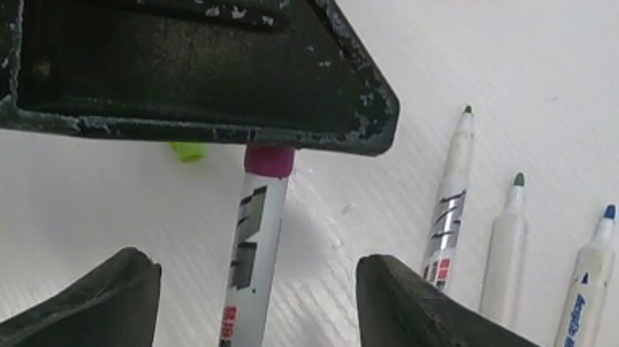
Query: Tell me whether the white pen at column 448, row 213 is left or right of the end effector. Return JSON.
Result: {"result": "right"}
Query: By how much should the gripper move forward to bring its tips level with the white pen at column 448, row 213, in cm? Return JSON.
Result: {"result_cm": 7.5}
